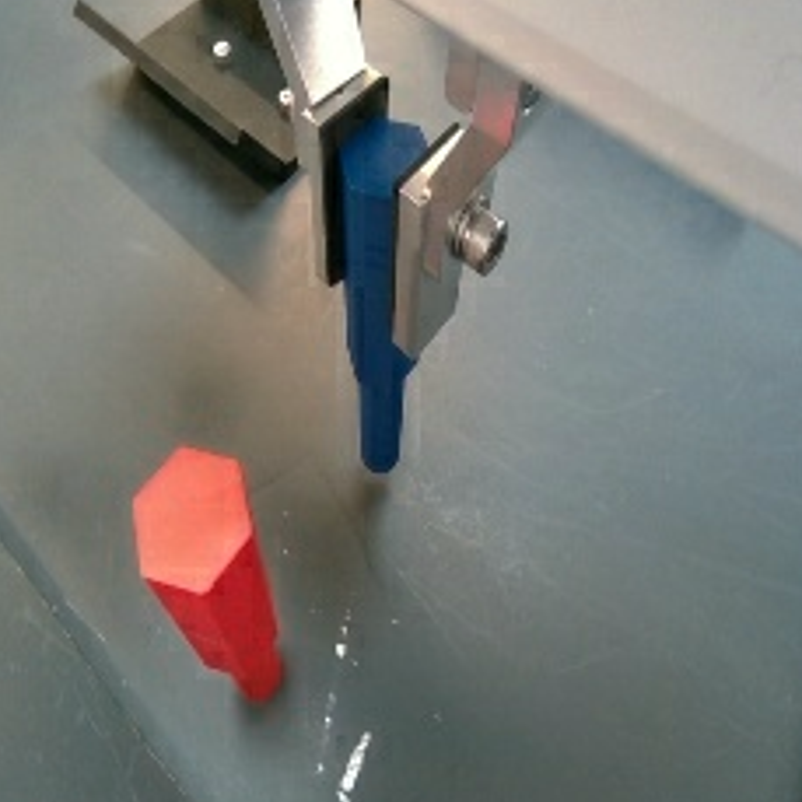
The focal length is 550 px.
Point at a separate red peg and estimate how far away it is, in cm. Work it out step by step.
Pixel: (197, 548)
Opposite edges: (156, 590), (262, 565)
Apparent size = √((262 - 156)² + (590 - 565)²) = 109 px
Physical size ≈ 2.1 cm
Distance = focal length · physical size / apparent size = 550 · 2.1 / 109 = 10.6 cm
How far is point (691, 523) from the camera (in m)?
0.210
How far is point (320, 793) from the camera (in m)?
0.170
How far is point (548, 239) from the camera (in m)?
0.268
